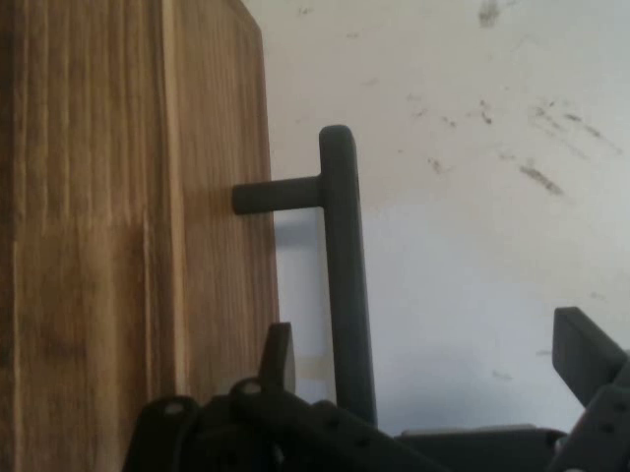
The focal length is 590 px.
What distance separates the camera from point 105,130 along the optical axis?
20.1 centimetres

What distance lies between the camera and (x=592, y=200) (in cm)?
29.2

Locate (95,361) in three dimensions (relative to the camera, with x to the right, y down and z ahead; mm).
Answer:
(-70, 40, 192)

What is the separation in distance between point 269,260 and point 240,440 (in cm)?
19.4

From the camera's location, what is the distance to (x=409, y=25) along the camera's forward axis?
321 mm

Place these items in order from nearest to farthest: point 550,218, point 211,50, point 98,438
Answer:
point 98,438, point 211,50, point 550,218

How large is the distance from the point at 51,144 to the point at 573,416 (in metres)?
0.253

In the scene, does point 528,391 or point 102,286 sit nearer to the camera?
point 102,286

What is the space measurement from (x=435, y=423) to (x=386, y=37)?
203 millimetres

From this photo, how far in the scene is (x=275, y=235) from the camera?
0.325 m

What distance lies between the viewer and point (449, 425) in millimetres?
294

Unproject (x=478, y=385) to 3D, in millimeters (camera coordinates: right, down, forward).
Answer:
(80, 74, 292)

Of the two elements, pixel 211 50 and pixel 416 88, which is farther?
pixel 416 88

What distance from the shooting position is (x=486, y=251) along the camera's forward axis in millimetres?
299

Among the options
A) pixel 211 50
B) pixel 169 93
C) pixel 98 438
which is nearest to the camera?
pixel 98 438

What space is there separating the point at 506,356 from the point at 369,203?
0.336 feet

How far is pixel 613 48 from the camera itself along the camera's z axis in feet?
0.976

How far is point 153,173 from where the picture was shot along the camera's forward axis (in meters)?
0.200

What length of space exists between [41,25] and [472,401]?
9.69 inches

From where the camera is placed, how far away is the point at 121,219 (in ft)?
0.642

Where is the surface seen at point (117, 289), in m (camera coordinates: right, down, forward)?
(-0.064, 0.018, 0.193)

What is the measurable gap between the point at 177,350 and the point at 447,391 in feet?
0.495

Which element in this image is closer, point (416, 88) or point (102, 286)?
point (102, 286)
